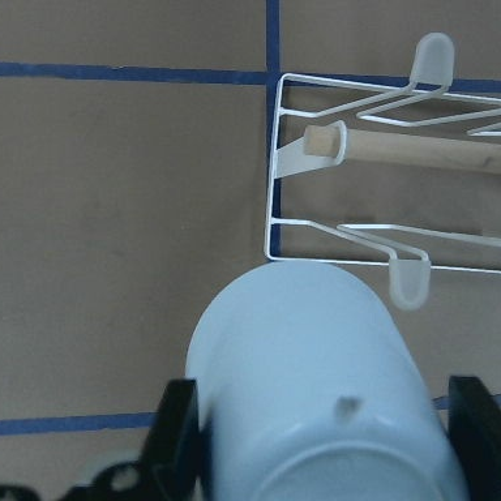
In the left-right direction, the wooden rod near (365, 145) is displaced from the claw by 2.7 centimetres to the right.
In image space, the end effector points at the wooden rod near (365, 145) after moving up.
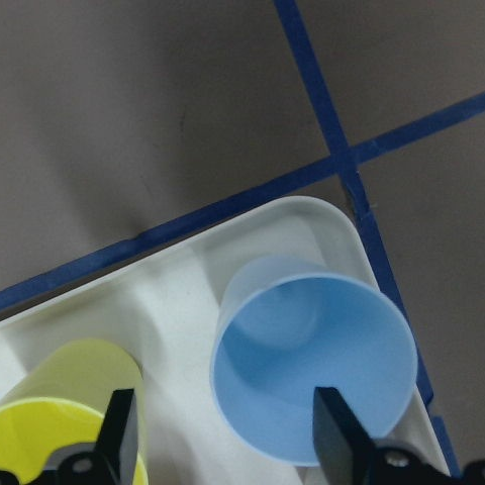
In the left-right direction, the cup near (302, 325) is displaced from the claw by 5.0 centimetres to the right.
